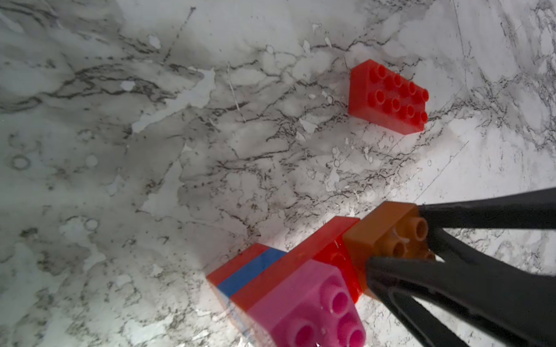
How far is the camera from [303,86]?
17.9 centimetres

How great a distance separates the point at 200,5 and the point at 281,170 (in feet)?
0.28

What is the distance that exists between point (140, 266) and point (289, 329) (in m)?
0.08

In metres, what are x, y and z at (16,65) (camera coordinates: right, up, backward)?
(-0.090, 0.035, -0.127)

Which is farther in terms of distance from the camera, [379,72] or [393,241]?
[379,72]

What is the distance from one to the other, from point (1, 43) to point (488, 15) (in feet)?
1.23

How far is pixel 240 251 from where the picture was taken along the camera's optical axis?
0.517 feet

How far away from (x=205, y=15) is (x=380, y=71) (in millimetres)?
106

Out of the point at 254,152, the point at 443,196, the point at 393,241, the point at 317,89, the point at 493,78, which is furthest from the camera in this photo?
the point at 493,78

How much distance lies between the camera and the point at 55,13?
132 millimetres

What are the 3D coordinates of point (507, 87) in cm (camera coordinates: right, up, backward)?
(26.9, 9.6, -30.4)

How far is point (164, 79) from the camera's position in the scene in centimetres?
14.7

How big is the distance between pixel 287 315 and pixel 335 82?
14.7 centimetres

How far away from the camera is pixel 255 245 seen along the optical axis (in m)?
0.16

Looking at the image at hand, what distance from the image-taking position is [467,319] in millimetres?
76

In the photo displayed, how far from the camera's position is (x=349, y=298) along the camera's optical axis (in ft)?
0.29

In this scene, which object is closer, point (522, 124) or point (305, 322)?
point (305, 322)

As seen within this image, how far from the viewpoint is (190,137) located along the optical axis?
150 mm

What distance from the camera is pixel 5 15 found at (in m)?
0.13

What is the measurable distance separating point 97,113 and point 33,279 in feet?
0.21

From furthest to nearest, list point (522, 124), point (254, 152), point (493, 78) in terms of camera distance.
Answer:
point (522, 124)
point (493, 78)
point (254, 152)

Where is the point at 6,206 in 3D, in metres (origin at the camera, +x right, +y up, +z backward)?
(-0.094, -0.012, -0.123)

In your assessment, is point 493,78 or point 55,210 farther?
point 493,78
